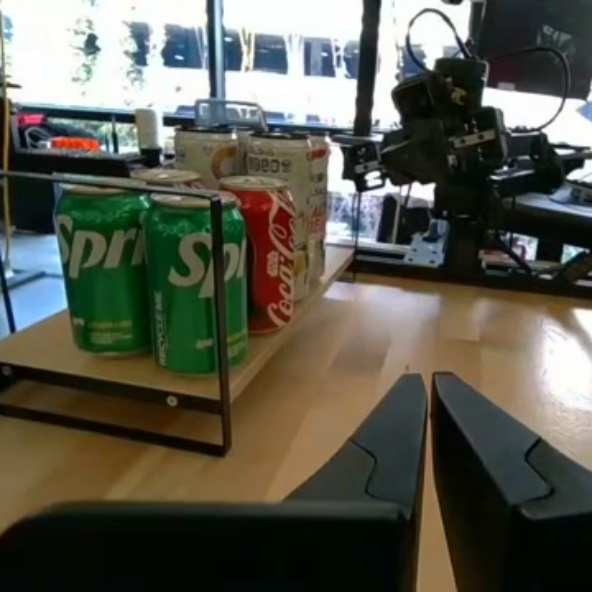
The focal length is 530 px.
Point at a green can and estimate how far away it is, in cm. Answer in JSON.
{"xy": [99, 216], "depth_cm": 34.6}
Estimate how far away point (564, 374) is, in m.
0.52
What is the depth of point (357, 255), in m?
0.78
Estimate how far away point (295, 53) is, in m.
3.27
